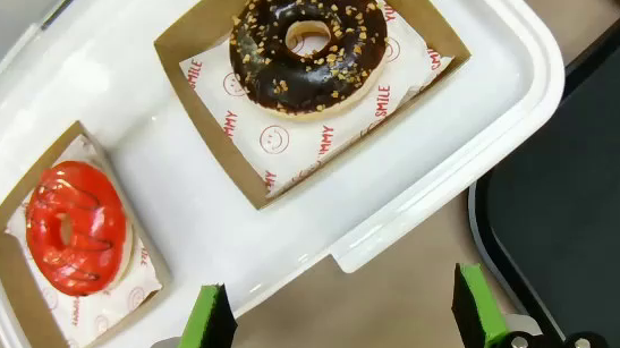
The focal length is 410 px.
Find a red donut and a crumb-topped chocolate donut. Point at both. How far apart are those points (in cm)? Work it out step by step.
Red donut: at (79, 245), depth ≈ 22.5 cm
Crumb-topped chocolate donut: at (323, 1), depth ≈ 21.9 cm
Gap in the image plane ≈ 21.0 cm
Depth gap = 22.5 - 21.9 = 0.6 cm
Total distance = √(gap in the image plane² + depth gap²) = √(21.0² + 0.6²) = 21.0 cm
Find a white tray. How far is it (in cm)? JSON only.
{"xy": [90, 69], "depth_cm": 28.4}
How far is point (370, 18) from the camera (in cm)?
21.4
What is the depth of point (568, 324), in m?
0.215
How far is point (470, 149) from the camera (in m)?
0.218
